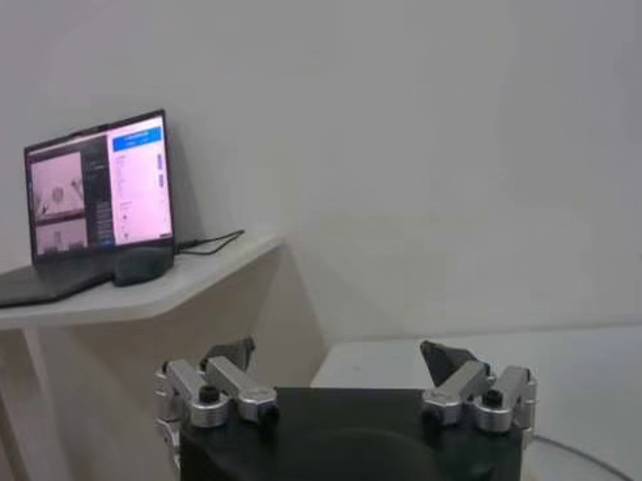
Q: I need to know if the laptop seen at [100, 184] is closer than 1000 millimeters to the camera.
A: yep
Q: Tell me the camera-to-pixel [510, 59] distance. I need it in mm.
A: About 602 millimeters.
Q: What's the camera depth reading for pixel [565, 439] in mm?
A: The depth is 426 millimeters.
